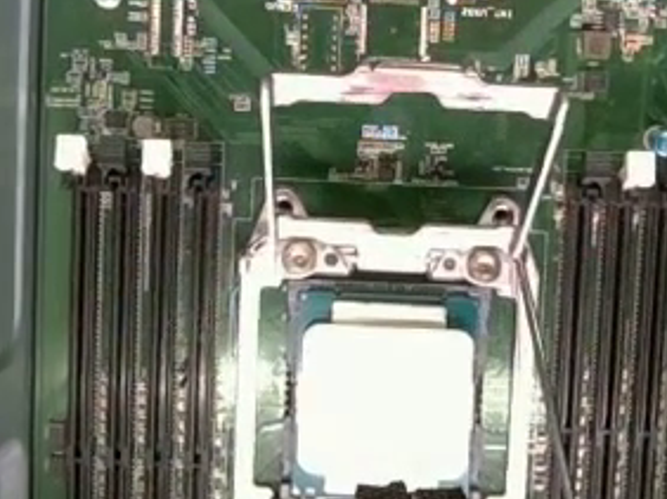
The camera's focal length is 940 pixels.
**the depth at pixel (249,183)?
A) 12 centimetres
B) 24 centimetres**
B

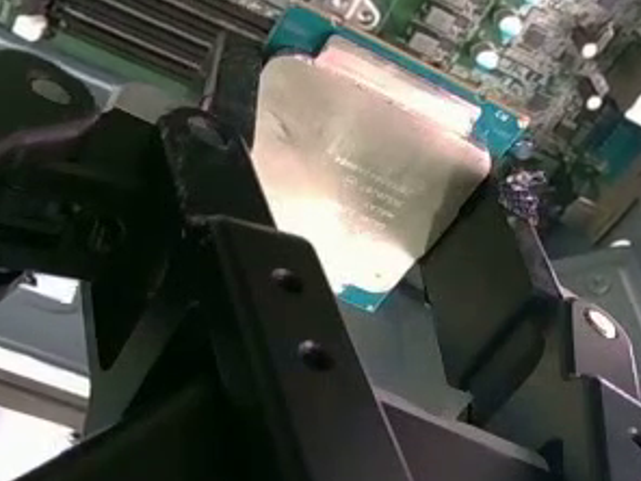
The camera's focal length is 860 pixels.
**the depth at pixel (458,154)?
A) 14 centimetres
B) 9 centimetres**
A

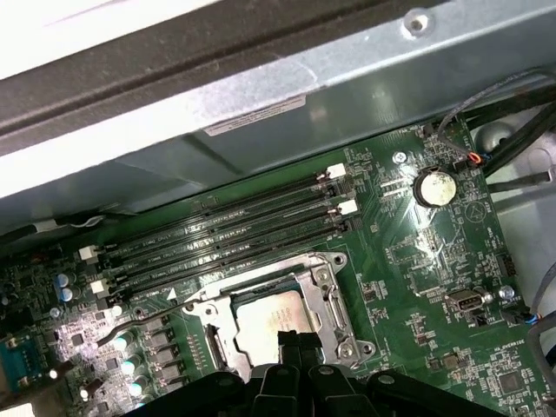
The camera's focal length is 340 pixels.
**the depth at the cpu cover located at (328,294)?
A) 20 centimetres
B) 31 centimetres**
A

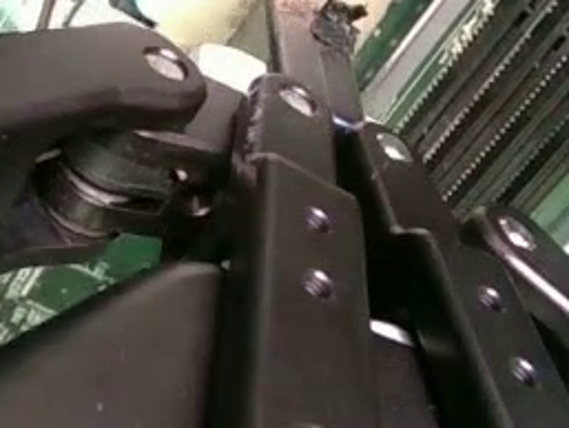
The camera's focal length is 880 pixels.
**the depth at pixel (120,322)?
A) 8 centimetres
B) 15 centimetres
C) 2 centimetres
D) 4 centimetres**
A

